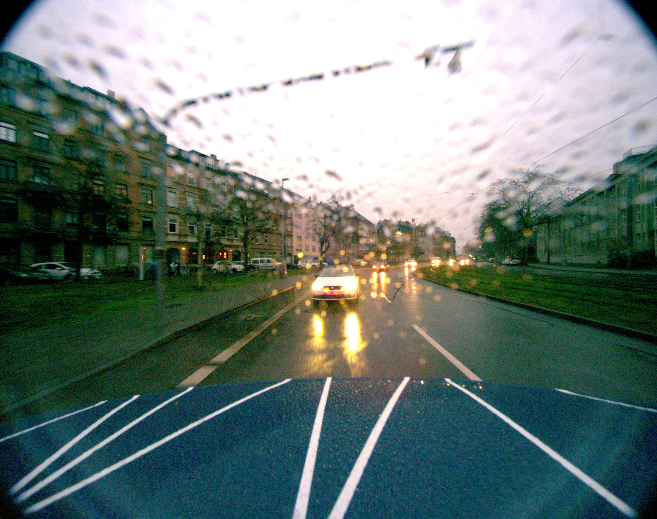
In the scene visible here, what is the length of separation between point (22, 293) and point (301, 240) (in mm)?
46076

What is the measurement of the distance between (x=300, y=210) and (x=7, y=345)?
53277mm

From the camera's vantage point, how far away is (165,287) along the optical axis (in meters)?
13.7

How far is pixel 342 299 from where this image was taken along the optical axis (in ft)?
27.9

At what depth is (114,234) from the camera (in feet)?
85.0

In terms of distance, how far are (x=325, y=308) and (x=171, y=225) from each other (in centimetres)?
3684

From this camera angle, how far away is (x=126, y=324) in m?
6.05

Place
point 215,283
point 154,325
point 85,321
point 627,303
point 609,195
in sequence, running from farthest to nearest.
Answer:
1. point 609,195
2. point 215,283
3. point 627,303
4. point 85,321
5. point 154,325

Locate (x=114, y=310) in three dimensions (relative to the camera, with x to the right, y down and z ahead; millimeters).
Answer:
(-7046, 1594, 7554)

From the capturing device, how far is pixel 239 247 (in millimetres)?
40976

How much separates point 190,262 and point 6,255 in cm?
1630

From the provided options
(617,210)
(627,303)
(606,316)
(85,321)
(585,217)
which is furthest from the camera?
(585,217)

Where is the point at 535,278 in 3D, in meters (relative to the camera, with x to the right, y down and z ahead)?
(14.41, 1.16, 16.17)

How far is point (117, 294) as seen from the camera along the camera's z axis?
441 inches

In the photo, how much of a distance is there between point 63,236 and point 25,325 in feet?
82.6

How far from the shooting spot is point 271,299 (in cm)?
1112

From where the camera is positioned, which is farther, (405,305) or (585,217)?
(585,217)

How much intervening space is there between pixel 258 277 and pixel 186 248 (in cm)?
1894

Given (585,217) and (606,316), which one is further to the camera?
(585,217)

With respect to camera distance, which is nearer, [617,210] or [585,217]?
[617,210]

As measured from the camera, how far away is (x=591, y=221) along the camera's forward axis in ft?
129

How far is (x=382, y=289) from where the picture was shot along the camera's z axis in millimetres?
13021

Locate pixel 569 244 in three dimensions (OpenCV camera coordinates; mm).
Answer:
(49736, -3699, 47928)
